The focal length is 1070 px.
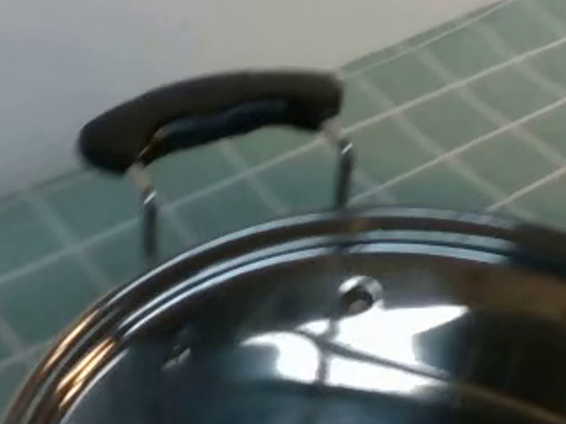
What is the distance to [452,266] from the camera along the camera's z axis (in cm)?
33.6

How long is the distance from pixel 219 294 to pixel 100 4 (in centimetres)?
20.5

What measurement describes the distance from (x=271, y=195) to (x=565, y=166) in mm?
170

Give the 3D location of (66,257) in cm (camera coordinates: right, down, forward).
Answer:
(-10.2, 2.2, 50.6)

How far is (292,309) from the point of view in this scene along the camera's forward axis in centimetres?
34.0

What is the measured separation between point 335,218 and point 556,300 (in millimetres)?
72

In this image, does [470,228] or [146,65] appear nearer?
[470,228]

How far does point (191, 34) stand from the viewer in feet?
1.753

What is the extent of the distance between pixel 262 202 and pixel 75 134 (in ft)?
0.348

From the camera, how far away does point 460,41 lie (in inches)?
27.94

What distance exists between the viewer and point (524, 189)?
594 millimetres

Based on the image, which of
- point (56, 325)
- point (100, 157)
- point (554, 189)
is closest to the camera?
point (100, 157)

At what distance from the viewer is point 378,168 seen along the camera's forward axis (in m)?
0.597

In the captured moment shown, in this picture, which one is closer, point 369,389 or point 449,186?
point 369,389

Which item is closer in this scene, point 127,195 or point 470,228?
point 470,228

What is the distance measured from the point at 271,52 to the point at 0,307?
20.6 cm

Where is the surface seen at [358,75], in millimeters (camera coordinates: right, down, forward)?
(47, -84, 668)

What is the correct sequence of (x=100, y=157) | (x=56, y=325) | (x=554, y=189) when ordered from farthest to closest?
(x=554, y=189) → (x=56, y=325) → (x=100, y=157)

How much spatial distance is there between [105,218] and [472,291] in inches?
9.61

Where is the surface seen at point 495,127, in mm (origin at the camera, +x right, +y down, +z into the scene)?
(125, -50, 638)

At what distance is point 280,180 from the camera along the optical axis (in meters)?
0.581

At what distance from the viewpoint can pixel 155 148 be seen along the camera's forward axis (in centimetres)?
33.2

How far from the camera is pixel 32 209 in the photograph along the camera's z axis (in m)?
0.526
